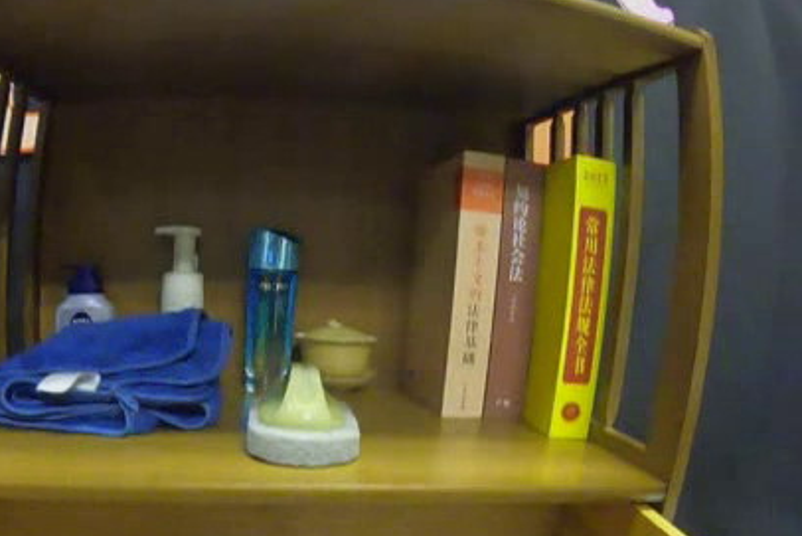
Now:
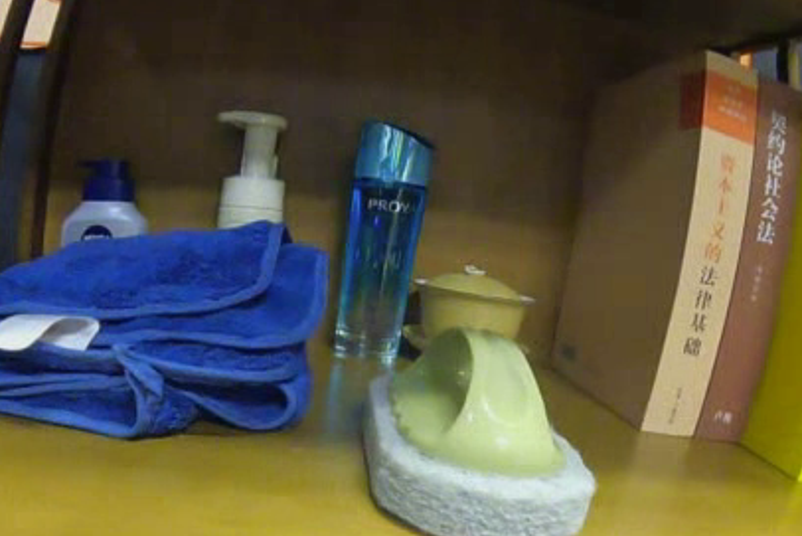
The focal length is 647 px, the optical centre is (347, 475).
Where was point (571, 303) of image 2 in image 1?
[412, 336]
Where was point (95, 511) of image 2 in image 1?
[112, 463]
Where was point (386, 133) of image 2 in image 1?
[266, 236]
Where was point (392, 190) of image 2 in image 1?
[274, 275]
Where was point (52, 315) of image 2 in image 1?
[74, 372]
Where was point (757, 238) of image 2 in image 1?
[509, 278]
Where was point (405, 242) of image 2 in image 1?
[287, 309]
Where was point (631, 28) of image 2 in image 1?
[447, 119]
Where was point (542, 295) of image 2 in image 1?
[388, 333]
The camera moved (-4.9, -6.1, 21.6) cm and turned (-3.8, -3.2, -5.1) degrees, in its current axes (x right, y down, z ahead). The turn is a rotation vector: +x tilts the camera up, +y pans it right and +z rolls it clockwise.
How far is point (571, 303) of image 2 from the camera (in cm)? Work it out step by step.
Match in image 1: (412, 336)
Lens distortion: too large to triangulate
Depth ~ 46.6 cm
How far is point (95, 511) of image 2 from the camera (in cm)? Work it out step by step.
Match in image 1: (112, 463)
Lens distortion: too large to triangulate
Depth ~ 19.1 cm
